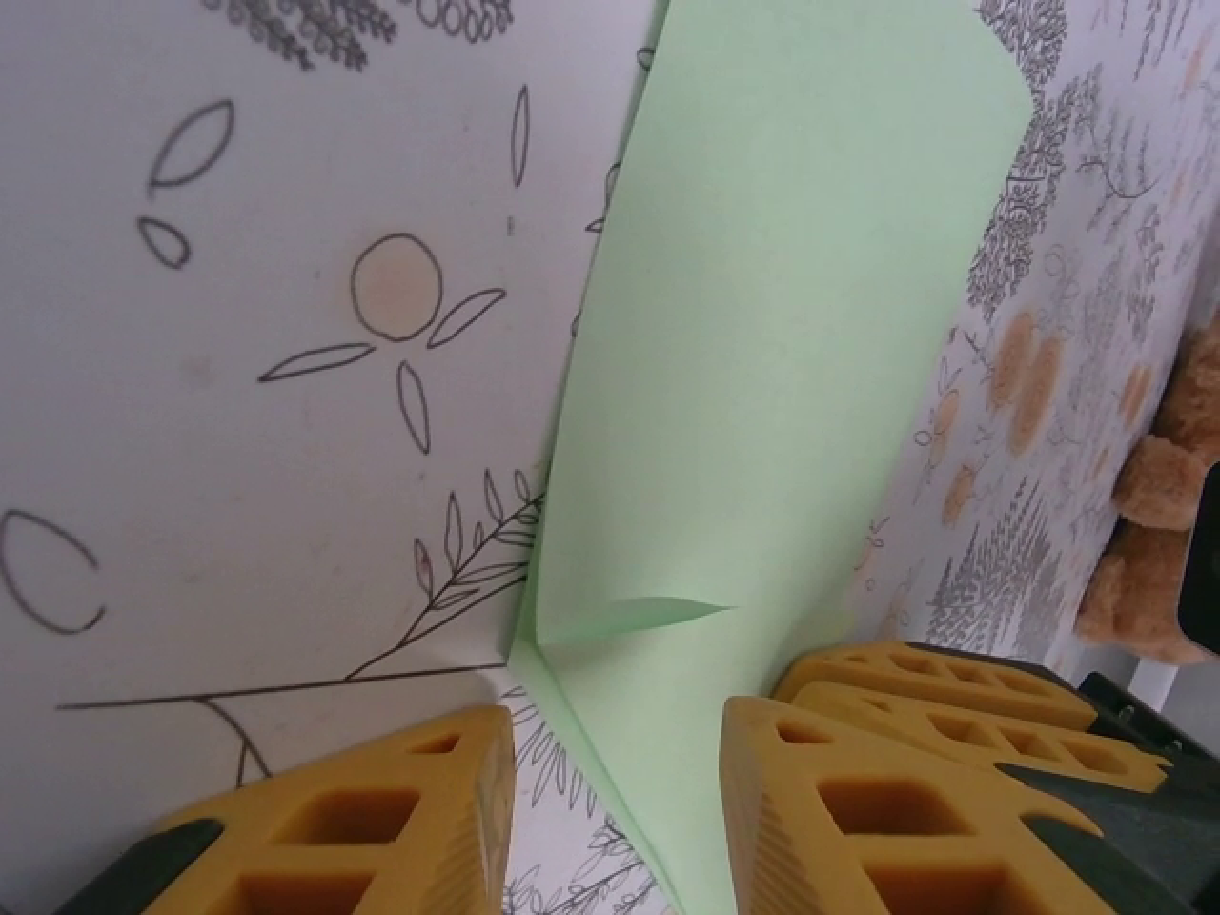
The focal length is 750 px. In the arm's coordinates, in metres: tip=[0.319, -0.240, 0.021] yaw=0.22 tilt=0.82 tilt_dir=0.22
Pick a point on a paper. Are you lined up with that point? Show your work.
Paper: at (820, 151)
Where the gripper would land, going straight down: (554, 693)
Error right in the picture ≈ 0.054 m
Error up in the picture ≈ 0.065 m
Picture right, in the arm's axes = (cos(yaw), sin(yaw)) = (cos(0.22), sin(0.22)) = (0.976, 0.218)
Picture up, in the arm's axes = (-sin(yaw), cos(yaw)) = (-0.218, 0.976)
Move = error right × picture right + error up × picture up = 0.054 × (0.976, 0.218) + 0.065 × (-0.218, 0.976) = (0.039, 0.075) m
Target = tip + move = (0.319, -0.240) + (0.039, 0.075) = (0.358, -0.165) m
Distance to move = √(0.039² + 0.075²) = 0.085 m
Lined up (within 0.02 m)? 0.085 ≥ 0.02, so no
